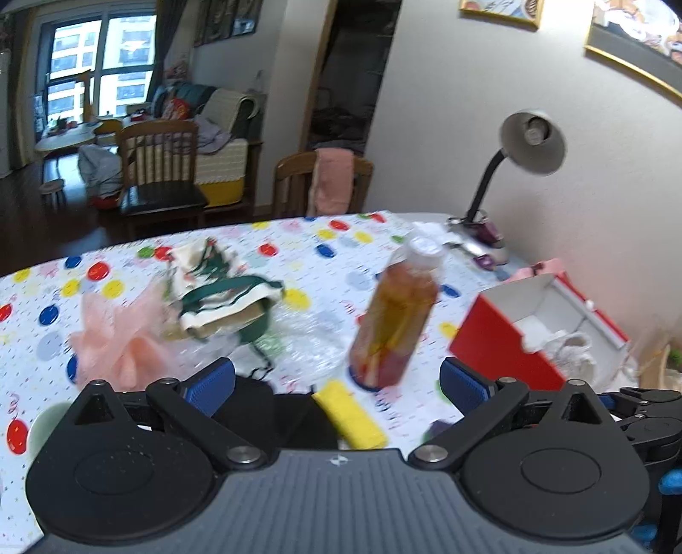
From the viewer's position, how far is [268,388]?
0.273 metres

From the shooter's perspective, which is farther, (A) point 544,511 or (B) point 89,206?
(B) point 89,206

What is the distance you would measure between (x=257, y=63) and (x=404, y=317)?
7.114ft

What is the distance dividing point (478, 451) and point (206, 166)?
185.4 centimetres

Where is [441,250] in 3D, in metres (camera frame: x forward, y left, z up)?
(0.278, -0.094, 0.029)

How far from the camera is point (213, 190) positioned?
1.719 meters

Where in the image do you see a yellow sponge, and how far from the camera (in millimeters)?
(350, 416), 290 millimeters

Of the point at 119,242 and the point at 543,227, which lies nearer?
the point at 543,227

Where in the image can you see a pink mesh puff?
(119, 341)

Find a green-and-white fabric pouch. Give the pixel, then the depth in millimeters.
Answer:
[222,290], 356 millimeters

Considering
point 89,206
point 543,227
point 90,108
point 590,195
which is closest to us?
point 590,195

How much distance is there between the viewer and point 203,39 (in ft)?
8.234

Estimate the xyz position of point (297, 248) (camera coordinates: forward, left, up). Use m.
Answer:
(0.565, 0.073, 0.061)

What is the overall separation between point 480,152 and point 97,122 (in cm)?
391.3

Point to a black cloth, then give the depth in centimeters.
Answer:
(255, 409), 24.1 centimeters

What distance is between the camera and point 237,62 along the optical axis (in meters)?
1.957

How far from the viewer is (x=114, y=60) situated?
259.1 centimetres

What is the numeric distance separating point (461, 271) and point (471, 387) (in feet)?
1.862

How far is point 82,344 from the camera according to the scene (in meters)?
0.208

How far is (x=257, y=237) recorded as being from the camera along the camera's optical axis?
22.30 inches

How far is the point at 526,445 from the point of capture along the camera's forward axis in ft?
0.176
